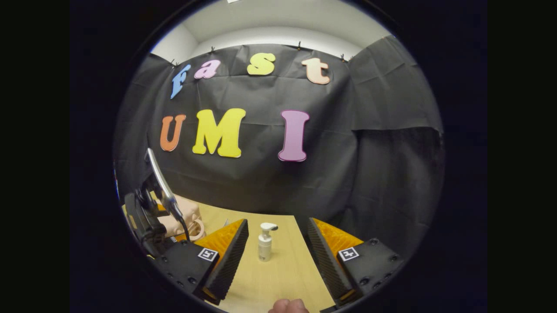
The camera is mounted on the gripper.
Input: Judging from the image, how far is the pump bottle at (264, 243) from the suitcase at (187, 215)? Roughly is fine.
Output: 318 millimetres
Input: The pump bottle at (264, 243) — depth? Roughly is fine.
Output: 344 millimetres
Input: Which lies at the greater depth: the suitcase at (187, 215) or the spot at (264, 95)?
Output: the spot at (264, 95)
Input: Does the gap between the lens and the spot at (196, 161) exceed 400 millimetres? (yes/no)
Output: yes
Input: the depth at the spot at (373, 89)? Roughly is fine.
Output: 684 millimetres
